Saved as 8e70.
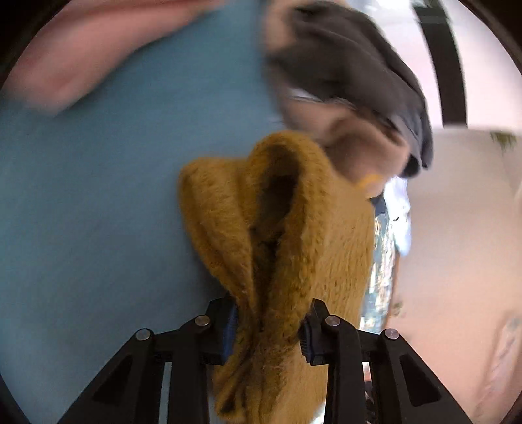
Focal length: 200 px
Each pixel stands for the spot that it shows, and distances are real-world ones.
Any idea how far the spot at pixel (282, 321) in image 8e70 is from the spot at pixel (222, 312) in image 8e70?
0.026 meters.
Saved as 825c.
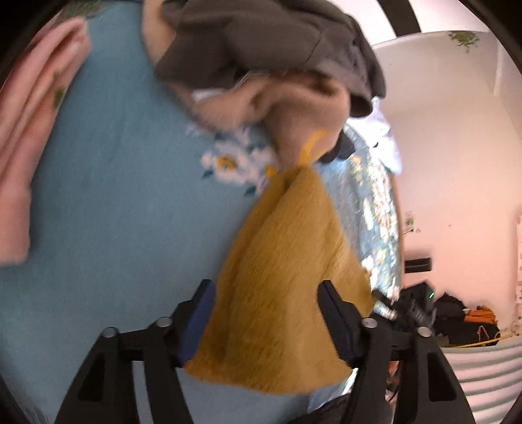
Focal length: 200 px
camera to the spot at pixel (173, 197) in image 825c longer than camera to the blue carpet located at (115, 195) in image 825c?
Yes.
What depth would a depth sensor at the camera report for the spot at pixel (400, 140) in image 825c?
1.731 meters.
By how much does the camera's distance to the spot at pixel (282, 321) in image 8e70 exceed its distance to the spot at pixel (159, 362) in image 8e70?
0.022 meters.
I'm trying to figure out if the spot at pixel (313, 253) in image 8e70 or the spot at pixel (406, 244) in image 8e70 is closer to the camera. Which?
The spot at pixel (313, 253) in image 8e70.
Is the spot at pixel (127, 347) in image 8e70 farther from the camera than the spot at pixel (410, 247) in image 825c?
No.
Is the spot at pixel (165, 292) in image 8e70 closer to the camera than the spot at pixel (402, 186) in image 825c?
Yes.
